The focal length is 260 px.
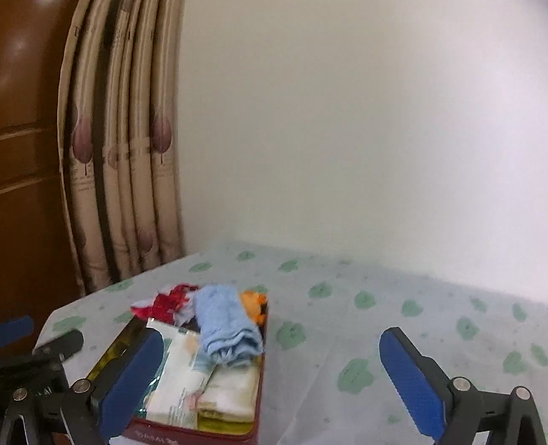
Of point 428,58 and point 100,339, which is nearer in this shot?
point 100,339

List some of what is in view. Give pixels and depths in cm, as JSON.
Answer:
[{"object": "cloud-print cloth", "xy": [357, 305], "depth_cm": 45.1}]

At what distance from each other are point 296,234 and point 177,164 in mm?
517

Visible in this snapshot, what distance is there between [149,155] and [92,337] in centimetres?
67.8

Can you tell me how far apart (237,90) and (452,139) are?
0.600 meters

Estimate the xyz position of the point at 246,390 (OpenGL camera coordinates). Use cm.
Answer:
(-2.8, -16.9, -22.2)

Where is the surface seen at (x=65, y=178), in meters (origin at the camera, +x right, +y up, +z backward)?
(-0.625, 0.157, -0.589)

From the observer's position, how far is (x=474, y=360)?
0.874 feet

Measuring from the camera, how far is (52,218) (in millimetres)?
645

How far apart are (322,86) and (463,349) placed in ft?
2.119

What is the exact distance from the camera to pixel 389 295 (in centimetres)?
48.2

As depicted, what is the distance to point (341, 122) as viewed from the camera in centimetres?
59.0

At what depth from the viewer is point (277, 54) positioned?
0.627 m

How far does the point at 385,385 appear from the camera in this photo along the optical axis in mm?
252

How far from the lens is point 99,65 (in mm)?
588

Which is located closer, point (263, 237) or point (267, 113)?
point (267, 113)

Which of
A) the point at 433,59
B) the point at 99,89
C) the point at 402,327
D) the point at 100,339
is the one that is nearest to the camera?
the point at 100,339

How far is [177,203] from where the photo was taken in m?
0.929
